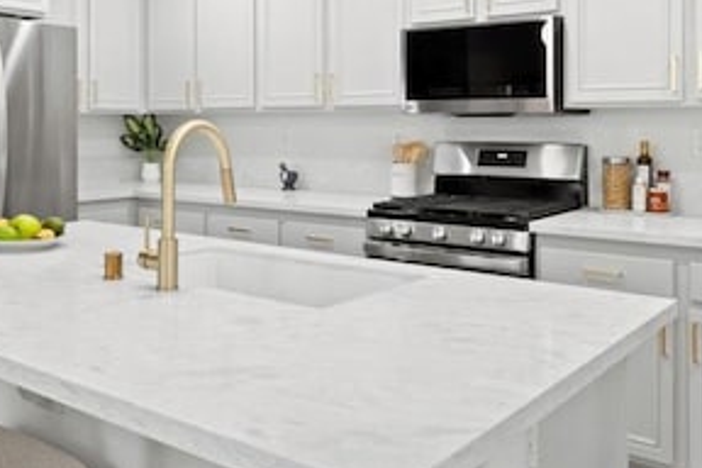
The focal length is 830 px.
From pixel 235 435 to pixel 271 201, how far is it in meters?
3.07

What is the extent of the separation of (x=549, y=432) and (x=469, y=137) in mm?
2690

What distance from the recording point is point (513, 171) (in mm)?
3714

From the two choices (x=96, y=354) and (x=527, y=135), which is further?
(x=527, y=135)

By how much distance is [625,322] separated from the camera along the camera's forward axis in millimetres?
1514

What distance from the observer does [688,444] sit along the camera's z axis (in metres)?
2.84

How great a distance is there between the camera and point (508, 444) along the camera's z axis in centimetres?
109

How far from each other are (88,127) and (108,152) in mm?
205

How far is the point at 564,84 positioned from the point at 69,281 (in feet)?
7.07

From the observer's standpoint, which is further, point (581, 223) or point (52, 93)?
point (52, 93)

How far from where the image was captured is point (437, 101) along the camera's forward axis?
12.0 ft

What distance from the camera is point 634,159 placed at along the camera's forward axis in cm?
343

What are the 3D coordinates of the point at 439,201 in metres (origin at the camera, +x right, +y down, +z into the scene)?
(0.39, -0.15, 3.60)

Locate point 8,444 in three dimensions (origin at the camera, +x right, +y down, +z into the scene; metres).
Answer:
(-0.64, 0.39, 1.64)

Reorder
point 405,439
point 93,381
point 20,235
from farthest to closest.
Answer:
point 20,235
point 93,381
point 405,439

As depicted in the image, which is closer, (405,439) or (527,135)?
(405,439)

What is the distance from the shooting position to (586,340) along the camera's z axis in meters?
1.41

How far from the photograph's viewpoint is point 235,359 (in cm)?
132

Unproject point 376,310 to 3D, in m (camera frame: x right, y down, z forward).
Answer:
(0.05, 0.14, 1.62)

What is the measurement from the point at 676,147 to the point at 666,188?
0.18 metres

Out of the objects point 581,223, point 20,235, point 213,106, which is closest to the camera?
point 20,235

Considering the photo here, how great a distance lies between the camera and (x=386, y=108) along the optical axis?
3.98 meters

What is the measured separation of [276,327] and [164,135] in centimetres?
397
